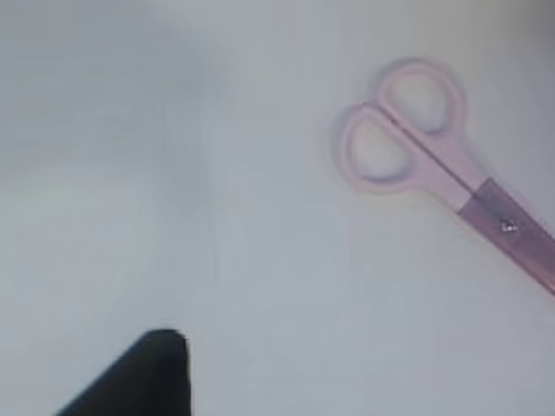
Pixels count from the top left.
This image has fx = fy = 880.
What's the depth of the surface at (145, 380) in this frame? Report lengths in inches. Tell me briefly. Measured from the camera, the surface at (145, 380) is 4.1 in away.
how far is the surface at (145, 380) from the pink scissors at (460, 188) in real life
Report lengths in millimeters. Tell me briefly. The distance from the pink scissors at (460, 188) to the surface at (145, 380) is 236 mm.
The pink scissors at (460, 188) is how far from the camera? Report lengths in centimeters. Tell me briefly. From where the picture was taken, the pink scissors at (460, 188) is about 32.4 cm away.
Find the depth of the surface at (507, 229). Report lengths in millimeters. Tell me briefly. From the lens, the surface at (507, 229) is about 323 mm away.
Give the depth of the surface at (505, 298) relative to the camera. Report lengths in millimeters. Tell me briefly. Looking through the camera, the surface at (505, 298) is about 327 mm away.
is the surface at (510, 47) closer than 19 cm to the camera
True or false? False.
